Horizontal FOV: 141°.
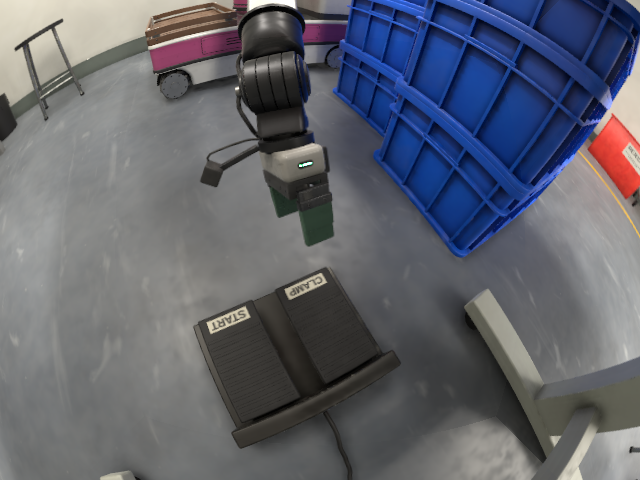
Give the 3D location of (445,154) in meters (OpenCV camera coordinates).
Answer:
(0.259, -0.176, 0.476)

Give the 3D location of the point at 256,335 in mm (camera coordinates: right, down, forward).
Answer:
(-98, 147, 376)

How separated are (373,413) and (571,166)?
1.747m

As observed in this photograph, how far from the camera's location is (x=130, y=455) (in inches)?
10.20

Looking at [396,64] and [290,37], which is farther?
[396,64]

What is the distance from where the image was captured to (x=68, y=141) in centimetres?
65.4

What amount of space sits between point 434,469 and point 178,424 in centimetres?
45.8

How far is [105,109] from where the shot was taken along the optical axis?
772mm

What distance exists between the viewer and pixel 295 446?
32.8 cm

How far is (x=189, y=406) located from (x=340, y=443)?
0.838 ft

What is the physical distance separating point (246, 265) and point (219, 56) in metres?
0.801

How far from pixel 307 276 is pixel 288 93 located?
291mm

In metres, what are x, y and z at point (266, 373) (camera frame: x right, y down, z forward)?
(-0.079, 0.198, 0.347)

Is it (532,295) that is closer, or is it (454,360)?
(454,360)

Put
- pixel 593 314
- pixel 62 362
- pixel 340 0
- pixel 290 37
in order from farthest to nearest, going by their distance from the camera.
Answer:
pixel 340 0 → pixel 593 314 → pixel 62 362 → pixel 290 37

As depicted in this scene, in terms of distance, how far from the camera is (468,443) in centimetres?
33.4

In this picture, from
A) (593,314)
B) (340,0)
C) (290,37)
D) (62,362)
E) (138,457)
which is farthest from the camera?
(340,0)

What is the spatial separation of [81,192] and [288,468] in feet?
2.825

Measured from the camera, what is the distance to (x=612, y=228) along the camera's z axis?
793 mm

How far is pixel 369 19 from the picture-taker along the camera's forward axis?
563mm

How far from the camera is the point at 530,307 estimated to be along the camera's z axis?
0.502 meters

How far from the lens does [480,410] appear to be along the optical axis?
371mm

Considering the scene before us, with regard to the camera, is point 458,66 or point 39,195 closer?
point 458,66
